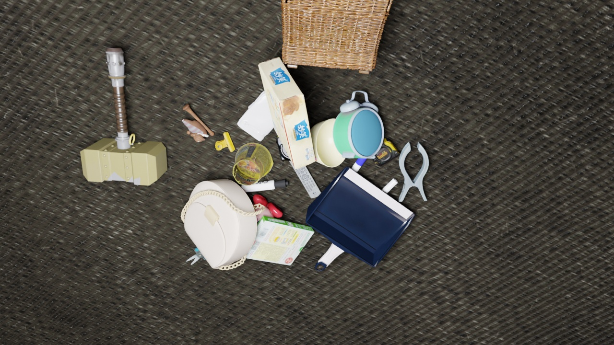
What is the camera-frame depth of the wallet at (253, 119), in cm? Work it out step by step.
Edge pixels: (266, 95), (237, 126)
True size across the line of sight ≈ 10.4 cm
Apparent size = √((266 - 237)² + (126 - 95)²) = 42 px
Focal length ≈ 440 px
Distance from the camera = focal length · true size / apparent size = 440 · 10.4 / 42 = 109.0 cm
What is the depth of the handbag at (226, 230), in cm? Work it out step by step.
Edge pixels: (222, 179), (222, 270)
True size across the line of sight ≈ 23.6 cm
Apparent size = 270 - 179 = 91 px
Distance from the camera = focal length · true size / apparent size = 440 · 23.6 / 91 = 114.1 cm
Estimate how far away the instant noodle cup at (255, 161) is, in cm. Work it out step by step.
Edge pixels: (251, 142), (251, 184)
True size across the line of sight ≈ 10.7 cm
Apparent size = 184 - 142 = 42 px
Distance from the camera = focal length · true size / apparent size = 440 · 10.7 / 42 = 112.1 cm
